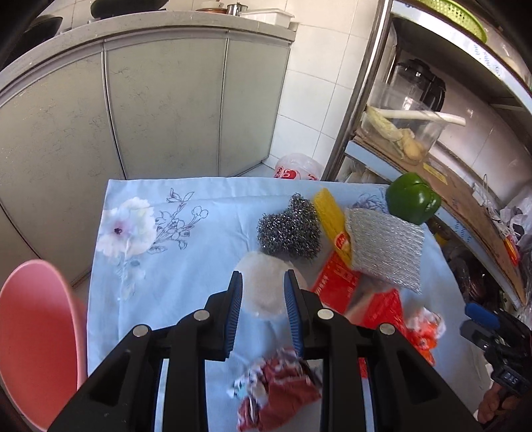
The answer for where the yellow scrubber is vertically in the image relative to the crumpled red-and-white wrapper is up.
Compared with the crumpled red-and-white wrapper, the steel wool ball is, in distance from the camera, farther.
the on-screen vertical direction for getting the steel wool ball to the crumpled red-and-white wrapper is down
